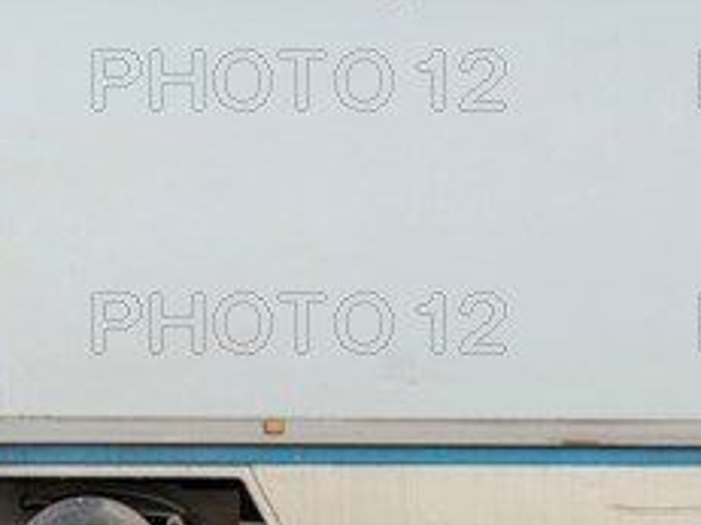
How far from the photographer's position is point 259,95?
1007 centimetres

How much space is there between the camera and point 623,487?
394 inches

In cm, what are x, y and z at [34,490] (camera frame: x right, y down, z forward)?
(-129, 93, 1030)

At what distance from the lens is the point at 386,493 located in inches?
395

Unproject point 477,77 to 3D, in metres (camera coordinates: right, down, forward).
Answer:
(0.52, -0.75, 10.08)

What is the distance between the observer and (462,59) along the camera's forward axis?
33.0ft

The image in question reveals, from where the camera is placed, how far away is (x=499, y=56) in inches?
397

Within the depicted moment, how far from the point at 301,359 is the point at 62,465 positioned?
41.3 inches

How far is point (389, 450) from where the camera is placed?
10036mm

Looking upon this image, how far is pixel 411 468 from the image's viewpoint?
1003cm

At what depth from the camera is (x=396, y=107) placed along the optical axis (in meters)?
10.1

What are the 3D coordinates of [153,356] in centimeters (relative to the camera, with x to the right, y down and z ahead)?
(-79, 38, 1004)

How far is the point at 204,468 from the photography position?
33.1 feet
